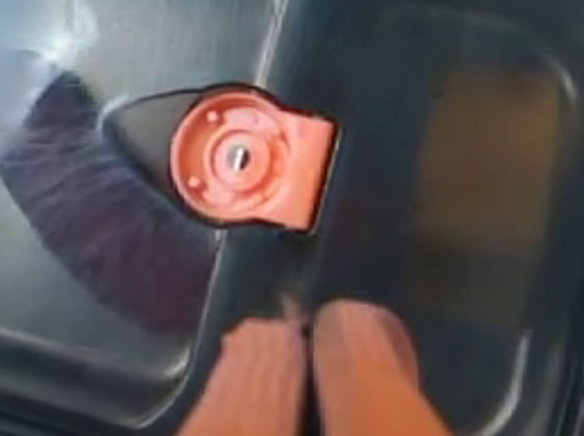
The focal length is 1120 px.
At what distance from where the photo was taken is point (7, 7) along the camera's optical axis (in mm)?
264

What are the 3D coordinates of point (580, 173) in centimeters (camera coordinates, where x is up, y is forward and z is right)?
(0.9, 23.9, 6.2)

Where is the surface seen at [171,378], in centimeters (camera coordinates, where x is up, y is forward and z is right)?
(-3.4, 25.0, -2.6)

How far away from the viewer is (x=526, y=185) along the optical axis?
0.792ft

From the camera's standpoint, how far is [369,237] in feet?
0.81

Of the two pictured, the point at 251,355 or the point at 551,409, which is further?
the point at 551,409

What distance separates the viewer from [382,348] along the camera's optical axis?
10.7 cm

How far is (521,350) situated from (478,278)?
1.7 centimetres

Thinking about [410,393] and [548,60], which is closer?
[410,393]

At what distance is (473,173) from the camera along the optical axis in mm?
244

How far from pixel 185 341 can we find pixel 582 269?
87mm

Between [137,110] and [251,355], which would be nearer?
[251,355]

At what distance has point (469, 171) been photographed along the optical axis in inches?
9.61

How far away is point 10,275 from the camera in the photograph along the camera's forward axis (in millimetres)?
256

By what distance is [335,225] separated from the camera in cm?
24.7

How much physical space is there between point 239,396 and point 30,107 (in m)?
0.18

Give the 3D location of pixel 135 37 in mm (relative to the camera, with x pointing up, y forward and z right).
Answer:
(42, 256, -36)

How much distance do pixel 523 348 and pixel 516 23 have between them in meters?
0.07

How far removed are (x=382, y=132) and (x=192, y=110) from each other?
0.141 ft

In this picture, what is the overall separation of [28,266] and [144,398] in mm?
39

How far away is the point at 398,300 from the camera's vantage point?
0.24 m
